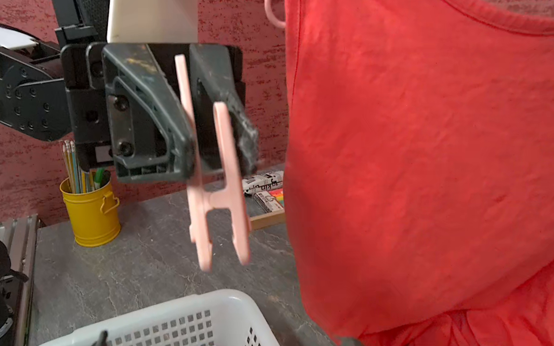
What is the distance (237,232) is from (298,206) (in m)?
0.173

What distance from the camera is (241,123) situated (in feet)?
0.399

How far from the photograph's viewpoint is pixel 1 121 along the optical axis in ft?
0.711

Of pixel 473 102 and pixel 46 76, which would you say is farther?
pixel 473 102

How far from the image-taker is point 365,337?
36.3 centimetres

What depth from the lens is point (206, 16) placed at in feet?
2.340

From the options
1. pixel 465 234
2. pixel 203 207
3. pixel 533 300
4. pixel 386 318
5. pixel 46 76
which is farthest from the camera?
pixel 533 300

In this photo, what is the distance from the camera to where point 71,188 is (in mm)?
556

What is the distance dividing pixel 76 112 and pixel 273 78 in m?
0.765

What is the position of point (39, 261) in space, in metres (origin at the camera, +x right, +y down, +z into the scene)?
(-0.454, 0.158, 0.524)

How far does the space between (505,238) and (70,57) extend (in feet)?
1.222

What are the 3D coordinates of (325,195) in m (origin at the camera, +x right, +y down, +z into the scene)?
(0.039, 0.018, 0.283)

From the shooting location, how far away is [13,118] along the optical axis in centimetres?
21.6

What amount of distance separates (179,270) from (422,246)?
1.308 feet

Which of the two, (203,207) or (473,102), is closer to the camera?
(203,207)

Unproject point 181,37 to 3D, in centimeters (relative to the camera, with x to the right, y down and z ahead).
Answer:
(-5.4, -7.0, 16.9)

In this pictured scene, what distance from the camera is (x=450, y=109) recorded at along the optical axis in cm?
26.4

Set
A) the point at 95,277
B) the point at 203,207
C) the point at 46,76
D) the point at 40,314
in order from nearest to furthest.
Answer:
the point at 203,207, the point at 46,76, the point at 40,314, the point at 95,277

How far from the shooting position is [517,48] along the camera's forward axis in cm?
25.3

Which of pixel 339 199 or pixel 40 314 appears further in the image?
pixel 40 314

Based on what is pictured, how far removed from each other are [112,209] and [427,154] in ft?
1.784

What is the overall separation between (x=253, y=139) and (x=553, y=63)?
10.00 inches

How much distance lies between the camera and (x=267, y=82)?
0.874 m
